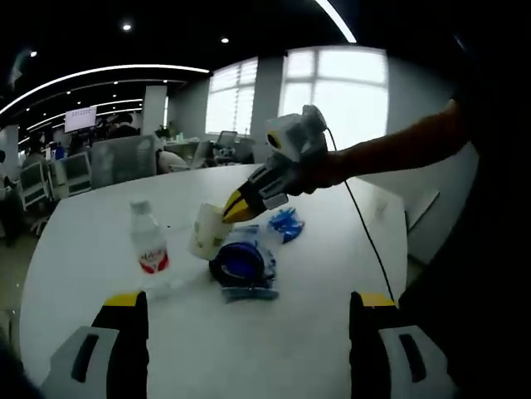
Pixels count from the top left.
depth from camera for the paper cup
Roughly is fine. 0.28 m
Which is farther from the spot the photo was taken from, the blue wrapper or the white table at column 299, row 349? the blue wrapper
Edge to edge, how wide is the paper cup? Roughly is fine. 0.06 m
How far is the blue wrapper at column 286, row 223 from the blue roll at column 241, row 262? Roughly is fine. 0.22 m
